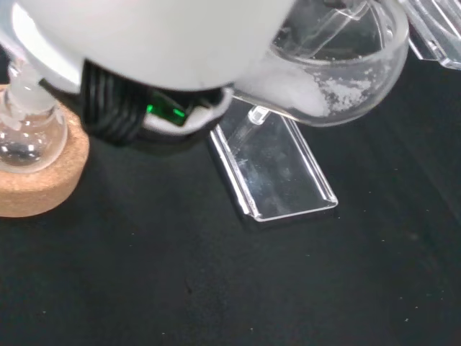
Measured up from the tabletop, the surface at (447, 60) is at 7 inches.
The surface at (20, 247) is 0 inches above the tabletop.
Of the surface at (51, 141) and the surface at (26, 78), the surface at (51, 141) is lower.
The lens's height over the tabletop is 10 inches.
